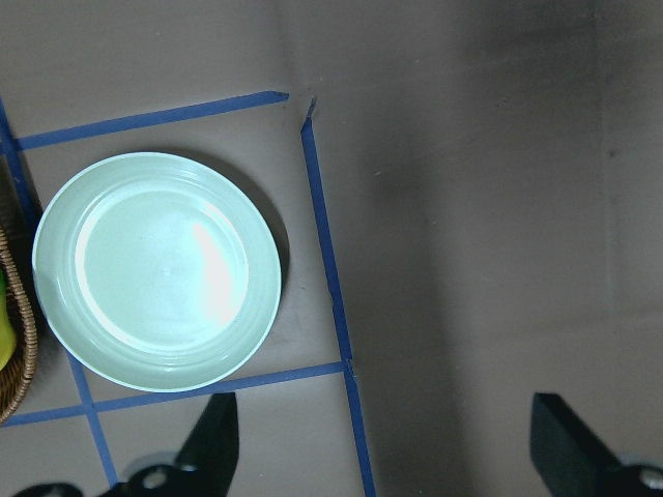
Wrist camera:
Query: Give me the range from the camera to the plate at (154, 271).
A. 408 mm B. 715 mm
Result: A. 408 mm
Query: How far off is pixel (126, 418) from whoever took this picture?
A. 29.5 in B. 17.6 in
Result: B. 17.6 in
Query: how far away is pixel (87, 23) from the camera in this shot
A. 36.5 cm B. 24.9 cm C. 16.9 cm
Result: A. 36.5 cm
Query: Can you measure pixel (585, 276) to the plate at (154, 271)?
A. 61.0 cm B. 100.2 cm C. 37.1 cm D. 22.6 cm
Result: C. 37.1 cm
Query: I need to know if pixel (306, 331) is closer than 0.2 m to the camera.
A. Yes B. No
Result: B. No
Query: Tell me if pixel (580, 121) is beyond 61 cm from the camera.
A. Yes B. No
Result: B. No
